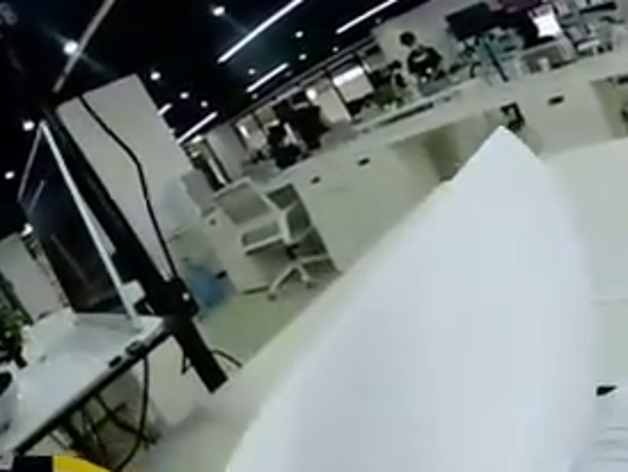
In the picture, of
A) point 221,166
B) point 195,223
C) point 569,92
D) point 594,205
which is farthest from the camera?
point 221,166

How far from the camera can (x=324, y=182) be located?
288.7 centimetres

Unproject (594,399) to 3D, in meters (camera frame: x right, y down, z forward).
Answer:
(0.189, 0.090, 0.267)

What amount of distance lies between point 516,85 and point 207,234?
245.2 cm

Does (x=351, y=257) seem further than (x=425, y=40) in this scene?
No

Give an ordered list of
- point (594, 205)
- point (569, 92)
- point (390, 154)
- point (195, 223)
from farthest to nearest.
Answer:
point (195, 223)
point (390, 154)
point (569, 92)
point (594, 205)

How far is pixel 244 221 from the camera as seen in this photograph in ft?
11.199

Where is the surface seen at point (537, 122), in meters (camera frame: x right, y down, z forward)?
(1.051, -0.573, 2.065)

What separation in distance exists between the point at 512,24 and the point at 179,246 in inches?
156.91

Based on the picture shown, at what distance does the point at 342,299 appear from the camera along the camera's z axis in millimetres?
691

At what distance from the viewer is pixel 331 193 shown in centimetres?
287.5

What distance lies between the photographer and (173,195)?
4.264m

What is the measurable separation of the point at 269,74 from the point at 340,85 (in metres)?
0.836

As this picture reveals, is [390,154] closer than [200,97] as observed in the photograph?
Yes

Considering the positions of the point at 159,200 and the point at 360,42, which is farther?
the point at 360,42

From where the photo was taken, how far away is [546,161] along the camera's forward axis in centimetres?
89.5

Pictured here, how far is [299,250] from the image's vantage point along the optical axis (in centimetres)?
342.3

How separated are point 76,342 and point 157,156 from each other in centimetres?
423.3

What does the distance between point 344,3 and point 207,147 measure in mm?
2559

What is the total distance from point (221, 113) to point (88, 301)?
5.222 metres

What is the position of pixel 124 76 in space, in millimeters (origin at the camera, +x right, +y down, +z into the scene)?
(-1889, -1801, 4754)

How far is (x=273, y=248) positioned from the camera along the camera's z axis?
3.452 metres

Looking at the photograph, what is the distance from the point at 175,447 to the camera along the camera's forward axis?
483 mm
